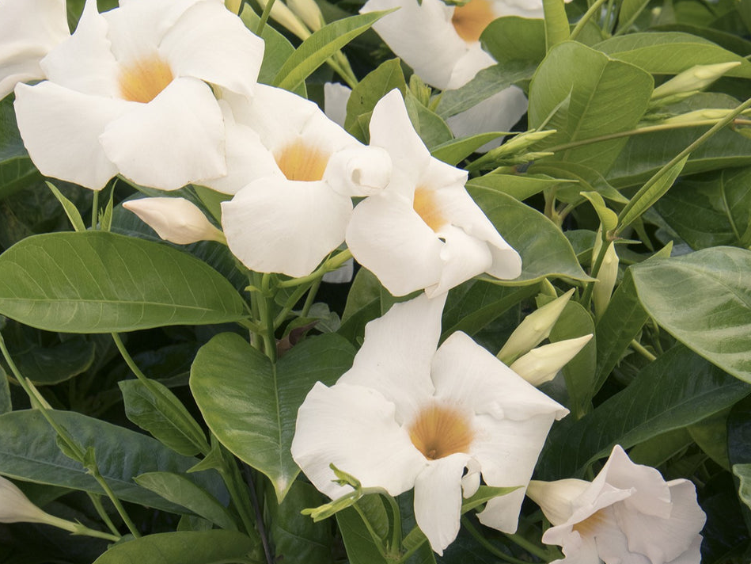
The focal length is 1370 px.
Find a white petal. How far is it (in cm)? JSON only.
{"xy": [353, 440], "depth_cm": 39.0}
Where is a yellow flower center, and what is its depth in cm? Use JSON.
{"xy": [440, 432], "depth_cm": 42.0}
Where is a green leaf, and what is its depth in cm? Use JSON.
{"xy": [102, 284], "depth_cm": 43.0}
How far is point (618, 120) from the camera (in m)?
0.49
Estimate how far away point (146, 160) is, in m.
0.38
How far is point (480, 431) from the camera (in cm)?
40.5
